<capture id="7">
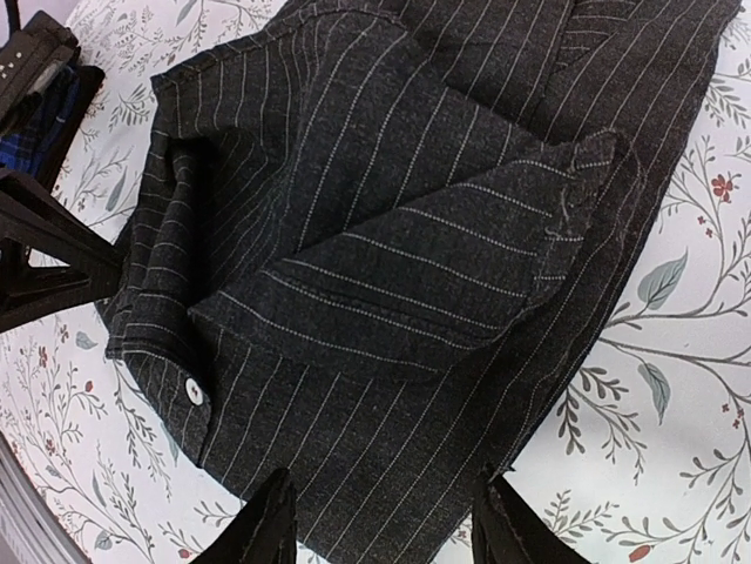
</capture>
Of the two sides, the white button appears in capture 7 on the left.
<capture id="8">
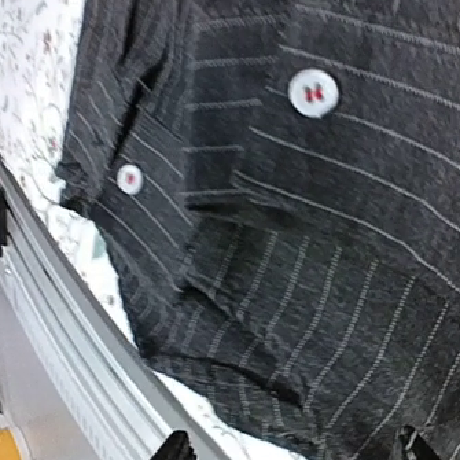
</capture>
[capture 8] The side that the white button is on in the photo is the right.
